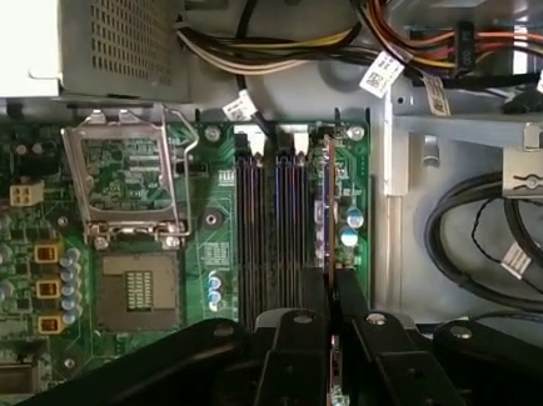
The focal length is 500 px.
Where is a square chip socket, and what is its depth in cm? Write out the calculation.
Pixel: (138, 281)
Opposite edges: (99, 292), (178, 292)
Apparent span = 178 − 99 = 79 px
Real span ≈ 4.0 cm
Distance from the camera = focal length × real span ÷ apparent span = 500 × 4.0 ÷ 79 = 25.3 cm
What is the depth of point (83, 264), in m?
0.250
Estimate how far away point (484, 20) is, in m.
0.226
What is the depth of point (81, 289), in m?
0.251
